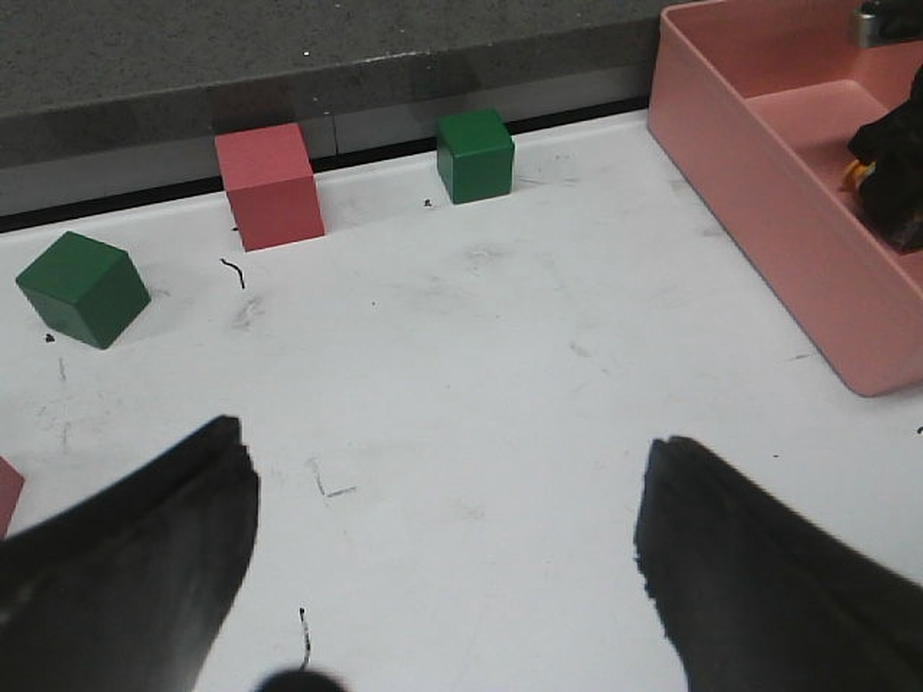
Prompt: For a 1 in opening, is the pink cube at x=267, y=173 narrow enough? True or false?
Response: False

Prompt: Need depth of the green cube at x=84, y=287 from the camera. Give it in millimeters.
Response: 428 mm

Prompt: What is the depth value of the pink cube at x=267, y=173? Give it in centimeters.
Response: 47.8 cm

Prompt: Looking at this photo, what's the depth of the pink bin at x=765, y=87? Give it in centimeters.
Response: 63.0 cm

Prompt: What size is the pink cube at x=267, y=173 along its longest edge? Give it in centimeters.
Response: 8.1 cm

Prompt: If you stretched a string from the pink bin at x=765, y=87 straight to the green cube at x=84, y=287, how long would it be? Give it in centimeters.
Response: 56.5 cm

